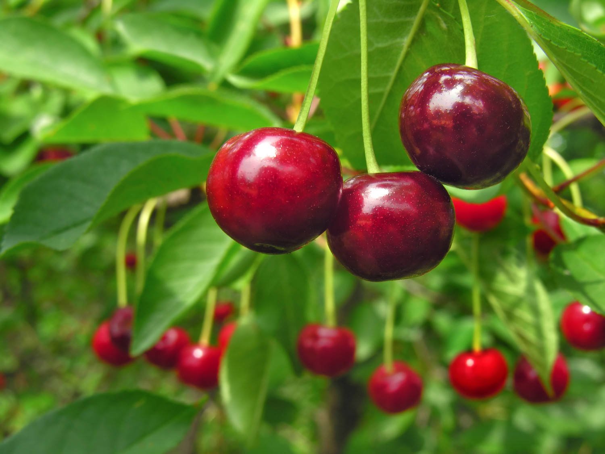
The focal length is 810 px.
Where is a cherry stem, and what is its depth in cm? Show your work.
Pixel: (475, 292)
Edge pixels: (474, 233), (478, 350)
Apparent size = √((478 − 474)² + (350 − 233)²) = 117 px
True size ≈ 3.6 cm
Distance from the camera = focal length × true size ÷ apparent size = 810 × 3.6 ÷ 117 = 24.9 cm
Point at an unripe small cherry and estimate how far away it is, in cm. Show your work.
Pixel: (478, 373)
Edge pixels: (449, 379), (507, 368)
Apparent size = √((507 − 449)² + (379 − 368)²) = 59 px
True size ≈ 1.9 cm
Distance from the camera = focal length × true size ÷ apparent size = 810 × 1.9 ÷ 59 = 26.1 cm
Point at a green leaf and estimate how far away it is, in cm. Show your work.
Pixel: (179, 275)
Edge pixels: (132, 353), (211, 217)
Apparent size = √((211 − 132)² + (353 − 217)²) = 157 px
True size ≈ 4.3 cm
Distance from the camera = focal length × true size ÷ apparent size = 810 × 4.3 ÷ 157 = 22.2 cm
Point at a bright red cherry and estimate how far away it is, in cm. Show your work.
Pixel: (273, 188)
Edge pixels: (208, 199), (341, 177)
Apparent size = √((341 − 208)² + (199 − 177)²) = 135 px
True size ≈ 2.5 cm
Distance from the camera = focal length × true size ÷ apparent size = 810 × 2.5 ÷ 135 = 15.0 cm
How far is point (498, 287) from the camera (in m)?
0.24
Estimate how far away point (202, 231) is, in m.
0.22
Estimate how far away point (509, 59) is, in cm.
17.1
